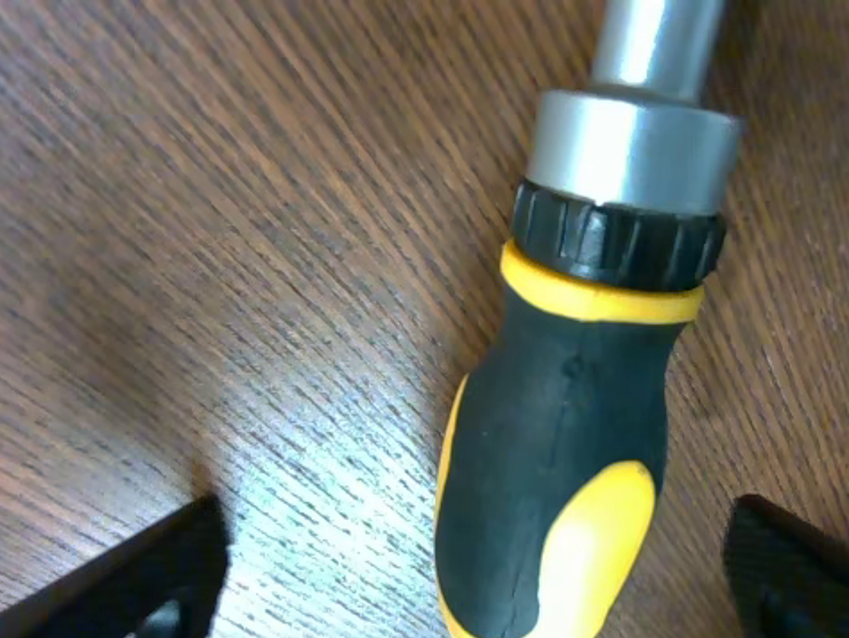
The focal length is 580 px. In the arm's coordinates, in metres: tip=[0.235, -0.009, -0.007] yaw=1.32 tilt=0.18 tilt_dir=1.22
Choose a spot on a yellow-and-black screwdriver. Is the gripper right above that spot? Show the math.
Yellow-and-black screwdriver: at (552, 465)
Where the gripper would land: (473, 529)
Error right in the image ≈ 0.006 m
Error up in the image ≈ 0.028 m
Image right, in the arm's axes = (cos(yaw), sin(yaw)) = (cos(1.32), sin(1.32)) = (0.248, 0.969)
Image up, in the arm's axes = (-sin(yaw), cos(yaw)) = (-0.969, 0.248)
Move = error right × image right + error up × image up = 0.006 × (0.248, 0.969) + 0.028 × (-0.969, 0.248) = (-0.026, 0.013) m
Goal = tip + move = (0.235, -0.009) + (-0.026, 0.013) = (0.209, 0.004) m
Distance to move = √((-0.026)² + 0.013²) = 0.029 m
Lined up (within 0.02 m)? 0.029 ≥ 0.02, so no
